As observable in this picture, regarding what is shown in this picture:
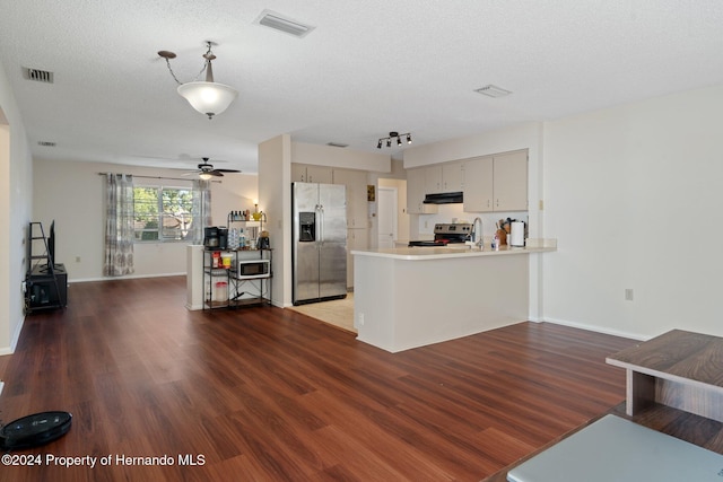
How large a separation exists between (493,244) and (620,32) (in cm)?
272

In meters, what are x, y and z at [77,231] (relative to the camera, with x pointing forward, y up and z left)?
(8.97, 0.20, 6.29)

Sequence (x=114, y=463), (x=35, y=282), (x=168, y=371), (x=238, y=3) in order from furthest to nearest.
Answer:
(x=35, y=282)
(x=168, y=371)
(x=238, y=3)
(x=114, y=463)

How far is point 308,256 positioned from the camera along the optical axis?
21.3ft

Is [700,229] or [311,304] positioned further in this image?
[311,304]

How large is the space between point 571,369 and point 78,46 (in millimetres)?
4754

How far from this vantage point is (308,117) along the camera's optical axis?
512cm

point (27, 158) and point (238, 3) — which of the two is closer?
point (238, 3)

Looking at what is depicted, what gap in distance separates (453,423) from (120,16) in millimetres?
3379

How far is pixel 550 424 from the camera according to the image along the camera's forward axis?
8.20ft

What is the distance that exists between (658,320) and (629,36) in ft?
9.75

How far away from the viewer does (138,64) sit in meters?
3.47

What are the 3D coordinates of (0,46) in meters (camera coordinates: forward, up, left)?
(3.13, 1.50, 2.78)

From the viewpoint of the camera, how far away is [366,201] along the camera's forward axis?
25.8 feet

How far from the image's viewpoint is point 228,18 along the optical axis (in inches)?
106

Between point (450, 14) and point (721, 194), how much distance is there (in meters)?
3.30

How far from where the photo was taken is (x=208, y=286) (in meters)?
6.25

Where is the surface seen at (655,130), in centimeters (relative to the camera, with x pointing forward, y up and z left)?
(426, 116, -309)

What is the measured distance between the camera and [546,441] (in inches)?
90.2

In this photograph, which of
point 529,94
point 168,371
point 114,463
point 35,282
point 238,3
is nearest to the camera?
point 114,463

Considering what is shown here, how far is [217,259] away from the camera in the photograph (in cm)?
609

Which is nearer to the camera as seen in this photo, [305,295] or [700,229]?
[700,229]

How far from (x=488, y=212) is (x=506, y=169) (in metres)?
0.80
